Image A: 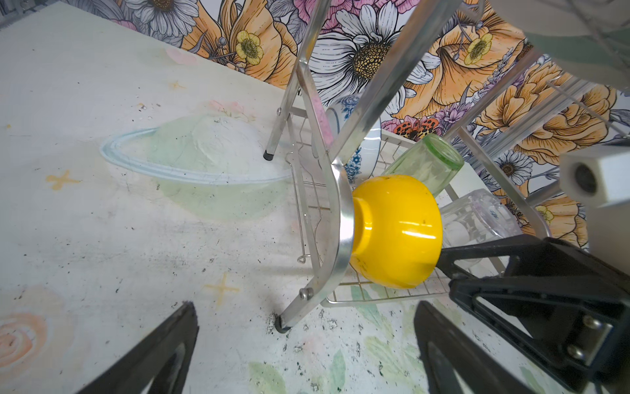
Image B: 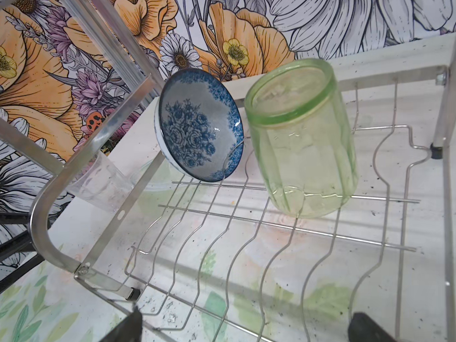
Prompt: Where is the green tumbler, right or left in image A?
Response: right

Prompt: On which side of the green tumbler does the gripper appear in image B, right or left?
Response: left

